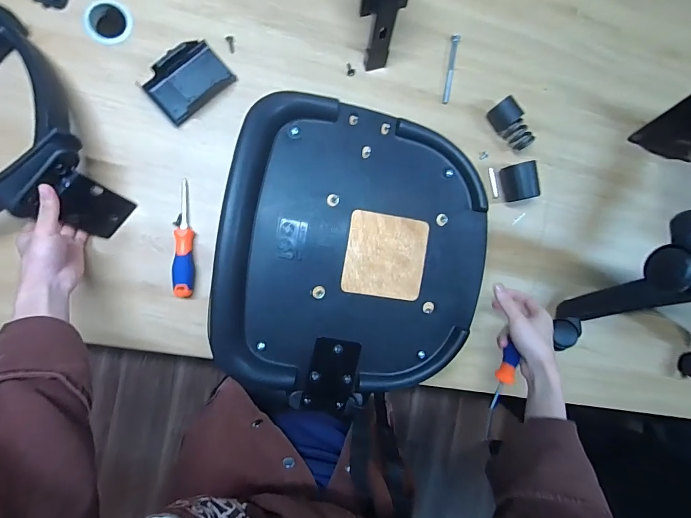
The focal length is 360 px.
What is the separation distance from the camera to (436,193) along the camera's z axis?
22.77 inches

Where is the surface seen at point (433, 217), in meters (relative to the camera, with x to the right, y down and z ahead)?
(0.140, -0.066, 0.572)

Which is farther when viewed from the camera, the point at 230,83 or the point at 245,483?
the point at 230,83

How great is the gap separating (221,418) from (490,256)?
54.3cm

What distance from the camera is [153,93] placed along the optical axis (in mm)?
567

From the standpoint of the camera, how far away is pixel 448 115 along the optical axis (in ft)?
2.188

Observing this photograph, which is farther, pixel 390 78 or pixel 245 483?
pixel 390 78

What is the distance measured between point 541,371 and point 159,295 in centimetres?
57.7

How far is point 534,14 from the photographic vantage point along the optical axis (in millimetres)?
662

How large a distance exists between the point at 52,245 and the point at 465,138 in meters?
0.663

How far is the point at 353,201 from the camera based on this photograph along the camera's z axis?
0.551 meters

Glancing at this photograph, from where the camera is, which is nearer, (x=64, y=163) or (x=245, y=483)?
(x=245, y=483)

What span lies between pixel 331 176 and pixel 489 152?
32.0 centimetres

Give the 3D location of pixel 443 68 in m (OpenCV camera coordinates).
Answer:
(0.179, -0.348, 0.658)

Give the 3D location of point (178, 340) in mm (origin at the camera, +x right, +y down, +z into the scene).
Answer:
(-281, 137, 607)

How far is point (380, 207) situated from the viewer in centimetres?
56.2

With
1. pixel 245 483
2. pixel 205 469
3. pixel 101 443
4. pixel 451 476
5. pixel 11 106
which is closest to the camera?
pixel 245 483

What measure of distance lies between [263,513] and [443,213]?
1.484 ft

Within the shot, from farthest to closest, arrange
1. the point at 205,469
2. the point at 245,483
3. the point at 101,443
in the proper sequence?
the point at 101,443 > the point at 205,469 > the point at 245,483

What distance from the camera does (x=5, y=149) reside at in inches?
22.51

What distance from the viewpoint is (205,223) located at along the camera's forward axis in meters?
0.589

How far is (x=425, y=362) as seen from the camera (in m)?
0.574

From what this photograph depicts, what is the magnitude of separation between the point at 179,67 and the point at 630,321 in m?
0.954
